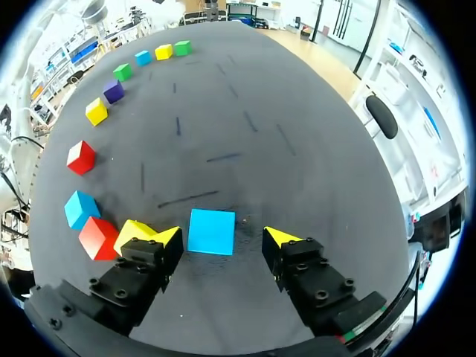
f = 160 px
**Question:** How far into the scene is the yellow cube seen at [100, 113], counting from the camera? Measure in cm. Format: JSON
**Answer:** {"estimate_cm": 17.4}

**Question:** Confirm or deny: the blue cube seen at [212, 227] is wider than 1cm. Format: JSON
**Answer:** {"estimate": true}

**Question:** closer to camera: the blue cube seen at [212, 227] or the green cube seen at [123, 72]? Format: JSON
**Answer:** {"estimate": "blue cube"}

